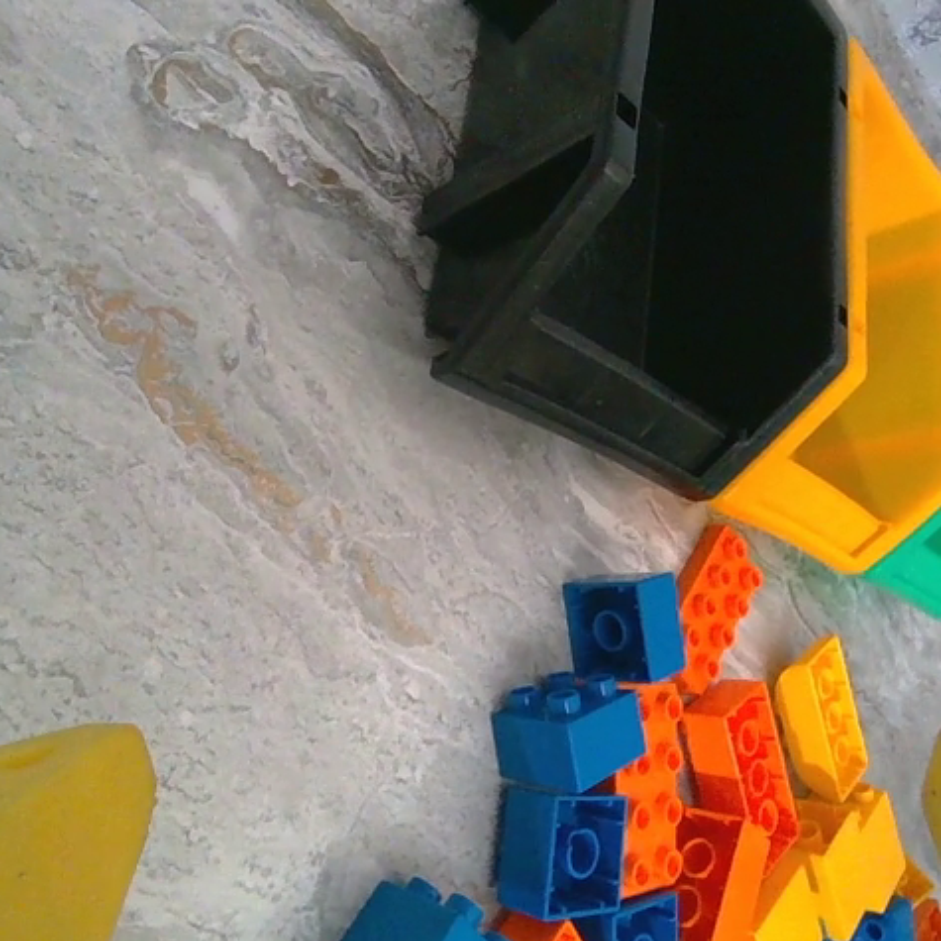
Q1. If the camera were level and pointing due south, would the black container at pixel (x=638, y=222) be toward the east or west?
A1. west

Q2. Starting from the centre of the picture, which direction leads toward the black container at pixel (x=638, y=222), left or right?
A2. right

